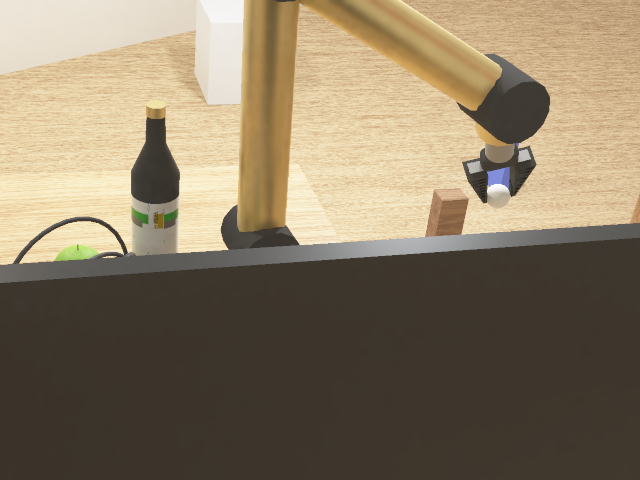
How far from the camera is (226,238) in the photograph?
56.79 inches

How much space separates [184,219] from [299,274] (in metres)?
1.10

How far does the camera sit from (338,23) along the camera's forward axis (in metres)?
1.24

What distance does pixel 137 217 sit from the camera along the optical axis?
1.45m

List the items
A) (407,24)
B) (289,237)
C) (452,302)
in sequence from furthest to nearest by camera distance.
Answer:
(289,237) > (407,24) > (452,302)

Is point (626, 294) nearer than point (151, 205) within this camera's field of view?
Yes

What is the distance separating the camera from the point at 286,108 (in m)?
1.30

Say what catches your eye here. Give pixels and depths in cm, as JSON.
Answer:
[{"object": "bottle", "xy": [155, 190], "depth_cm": 141.9}]

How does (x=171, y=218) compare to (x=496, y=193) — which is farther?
(x=496, y=193)

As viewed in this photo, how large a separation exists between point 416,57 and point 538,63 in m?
3.78

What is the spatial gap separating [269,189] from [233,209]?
0.385 feet

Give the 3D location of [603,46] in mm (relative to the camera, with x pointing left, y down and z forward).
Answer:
(-1600, -1092, 5189)

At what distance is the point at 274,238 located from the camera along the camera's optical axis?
138.4 cm

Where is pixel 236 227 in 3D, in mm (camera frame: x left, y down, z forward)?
(129, -19, 1421)

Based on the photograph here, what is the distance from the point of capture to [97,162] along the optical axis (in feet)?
11.24

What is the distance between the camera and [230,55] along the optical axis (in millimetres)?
3868

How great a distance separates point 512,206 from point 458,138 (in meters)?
0.58

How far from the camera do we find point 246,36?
124.3 cm
